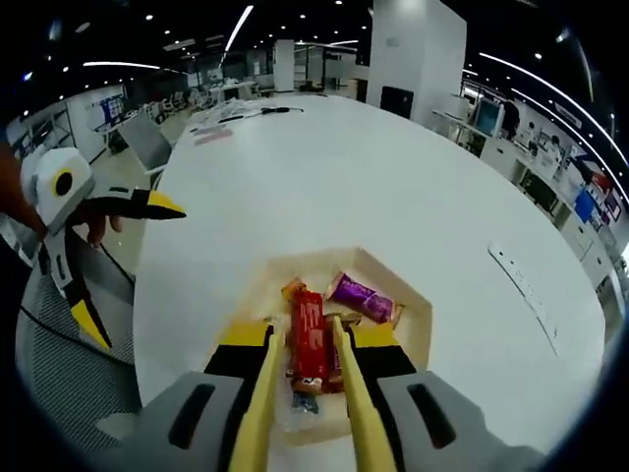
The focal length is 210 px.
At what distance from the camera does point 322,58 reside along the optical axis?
14.108 ft

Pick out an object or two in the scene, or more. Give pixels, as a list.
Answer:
- white column [418, 59]

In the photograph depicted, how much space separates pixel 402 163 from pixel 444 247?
12.04 inches

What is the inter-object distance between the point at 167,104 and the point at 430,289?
23.363 feet

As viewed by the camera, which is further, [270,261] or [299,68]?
[299,68]

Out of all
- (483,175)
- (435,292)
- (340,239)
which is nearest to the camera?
(435,292)

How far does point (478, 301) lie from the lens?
0.728ft

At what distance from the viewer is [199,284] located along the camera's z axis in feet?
0.78

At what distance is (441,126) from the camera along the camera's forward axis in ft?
7.54

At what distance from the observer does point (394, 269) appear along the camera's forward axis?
265 mm

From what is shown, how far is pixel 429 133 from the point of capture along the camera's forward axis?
2.718ft

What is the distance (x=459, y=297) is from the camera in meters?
0.23

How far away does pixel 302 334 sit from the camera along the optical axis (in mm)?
173

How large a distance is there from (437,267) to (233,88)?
5682 millimetres

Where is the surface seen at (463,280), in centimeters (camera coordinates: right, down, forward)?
(22.8, 6.6, 24.8)

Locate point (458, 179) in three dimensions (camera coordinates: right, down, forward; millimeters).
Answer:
(428, -169, 482)

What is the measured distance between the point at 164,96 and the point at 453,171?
704.5 centimetres

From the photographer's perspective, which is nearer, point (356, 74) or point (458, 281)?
point (458, 281)
